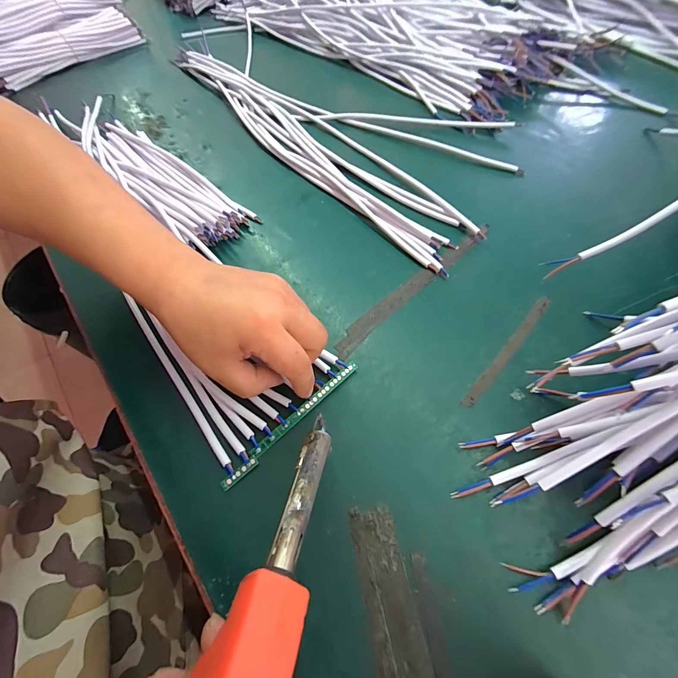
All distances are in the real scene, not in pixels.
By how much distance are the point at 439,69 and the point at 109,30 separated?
68.2cm

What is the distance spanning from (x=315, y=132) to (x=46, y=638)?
57.3cm

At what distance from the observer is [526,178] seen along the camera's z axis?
1.336 feet

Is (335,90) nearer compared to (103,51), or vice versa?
(335,90)

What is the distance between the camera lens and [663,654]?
18.4cm

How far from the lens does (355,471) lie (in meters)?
0.24

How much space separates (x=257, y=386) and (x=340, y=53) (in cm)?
65.0

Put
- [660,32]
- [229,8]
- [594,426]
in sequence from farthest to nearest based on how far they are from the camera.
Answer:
[229,8]
[660,32]
[594,426]

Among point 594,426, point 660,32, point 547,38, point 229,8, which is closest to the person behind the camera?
point 594,426

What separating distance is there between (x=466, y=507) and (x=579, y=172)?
1.390ft

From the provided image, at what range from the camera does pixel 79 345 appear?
39.63 inches

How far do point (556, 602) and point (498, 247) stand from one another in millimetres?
294

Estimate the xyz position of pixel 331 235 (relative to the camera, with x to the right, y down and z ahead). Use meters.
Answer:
(-0.009, -0.116, 0.374)

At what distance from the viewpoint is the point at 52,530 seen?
21.9 cm

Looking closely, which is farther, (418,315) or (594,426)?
(418,315)

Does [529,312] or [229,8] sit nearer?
[529,312]

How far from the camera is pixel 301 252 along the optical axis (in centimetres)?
37.3

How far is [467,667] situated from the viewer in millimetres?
185

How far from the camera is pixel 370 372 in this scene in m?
0.28

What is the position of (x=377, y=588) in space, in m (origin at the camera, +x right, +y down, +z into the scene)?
(0.024, 0.154, 0.205)

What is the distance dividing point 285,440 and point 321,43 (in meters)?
0.72

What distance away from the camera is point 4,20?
0.60 meters

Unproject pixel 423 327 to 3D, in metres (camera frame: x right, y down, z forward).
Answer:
(0.077, -0.011, 0.300)
